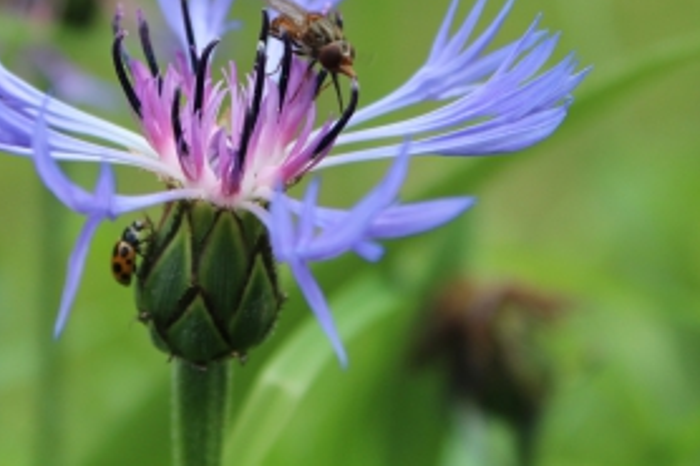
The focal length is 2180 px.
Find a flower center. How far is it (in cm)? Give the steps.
Location: (232, 129)
Endpoints: (119, 79), (331, 147)
Size in the image = sqrt((331 - 119)**2 + (147 - 79)**2) = 223 px
Actual size ~ 1.8 cm
Distance from the camera = focal length * actual size / size in the image = 2180 * 1.8 / 223 = 17.6 cm
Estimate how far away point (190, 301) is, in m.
0.161
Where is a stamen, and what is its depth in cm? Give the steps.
Location: (250, 117)
Endpoints: (235, 187), (263, 44)
Size in the image = sqrt((263 - 235)**2 + (187 - 44)**2) = 146 px
Actual size ~ 1.2 cm
Distance from the camera = focal length * actual size / size in the image = 2180 * 1.2 / 146 = 17.9 cm
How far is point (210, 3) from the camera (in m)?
0.205
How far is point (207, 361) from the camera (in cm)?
16.3
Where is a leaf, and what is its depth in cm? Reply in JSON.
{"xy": [640, 76], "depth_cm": 20.7}
